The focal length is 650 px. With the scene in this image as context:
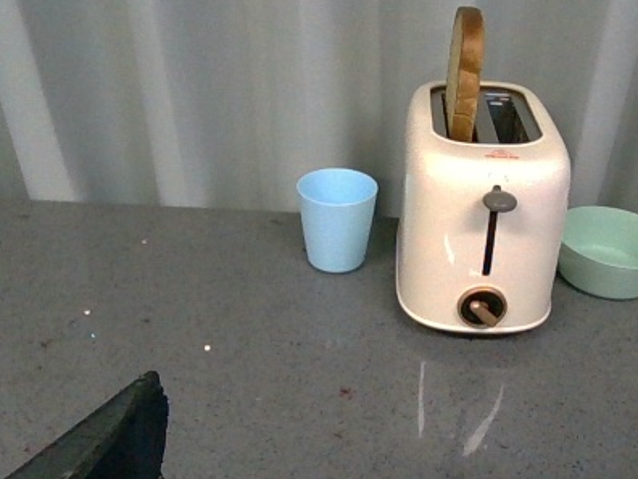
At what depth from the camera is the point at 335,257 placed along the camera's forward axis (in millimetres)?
641

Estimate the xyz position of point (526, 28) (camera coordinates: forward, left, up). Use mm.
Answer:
(661, -216, 220)

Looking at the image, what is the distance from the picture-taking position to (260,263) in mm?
670

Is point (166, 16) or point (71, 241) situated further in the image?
point (71, 241)

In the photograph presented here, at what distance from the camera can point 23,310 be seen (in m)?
0.605

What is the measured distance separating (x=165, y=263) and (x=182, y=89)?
0.185 meters

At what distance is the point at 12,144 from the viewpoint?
30.66 inches

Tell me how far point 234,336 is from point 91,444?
0.489 m

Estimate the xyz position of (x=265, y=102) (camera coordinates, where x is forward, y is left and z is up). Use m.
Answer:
(0.713, 0.057, 0.149)

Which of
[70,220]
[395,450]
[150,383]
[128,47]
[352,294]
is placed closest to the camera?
[150,383]

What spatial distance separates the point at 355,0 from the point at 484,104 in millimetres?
166

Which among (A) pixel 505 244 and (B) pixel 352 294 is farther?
(B) pixel 352 294

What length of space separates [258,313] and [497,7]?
38.6 cm

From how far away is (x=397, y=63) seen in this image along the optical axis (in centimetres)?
68.5

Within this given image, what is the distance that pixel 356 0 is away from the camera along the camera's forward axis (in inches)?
25.54

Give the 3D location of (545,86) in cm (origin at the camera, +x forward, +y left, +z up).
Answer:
(68.0, -24.4, 16.5)

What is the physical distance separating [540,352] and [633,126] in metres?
0.305

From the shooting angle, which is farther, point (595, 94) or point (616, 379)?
point (595, 94)

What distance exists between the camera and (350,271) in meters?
0.654

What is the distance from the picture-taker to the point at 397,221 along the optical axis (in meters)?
0.752

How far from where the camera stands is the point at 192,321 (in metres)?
0.585

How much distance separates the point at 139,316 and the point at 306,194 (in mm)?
199

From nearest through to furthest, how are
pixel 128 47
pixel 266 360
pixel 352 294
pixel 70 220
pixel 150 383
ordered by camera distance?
1. pixel 150 383
2. pixel 266 360
3. pixel 352 294
4. pixel 128 47
5. pixel 70 220
